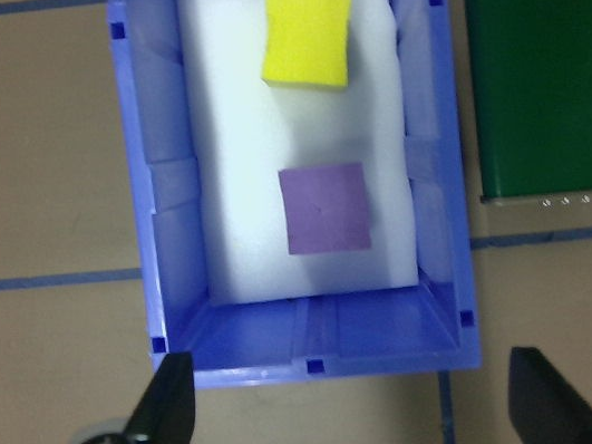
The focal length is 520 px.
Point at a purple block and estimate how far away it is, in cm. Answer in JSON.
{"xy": [324, 195], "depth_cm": 35.7}
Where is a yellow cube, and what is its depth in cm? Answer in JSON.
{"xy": [308, 22], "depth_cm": 34.9}
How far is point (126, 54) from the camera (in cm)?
31.1
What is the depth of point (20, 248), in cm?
46.4
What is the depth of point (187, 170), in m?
0.39
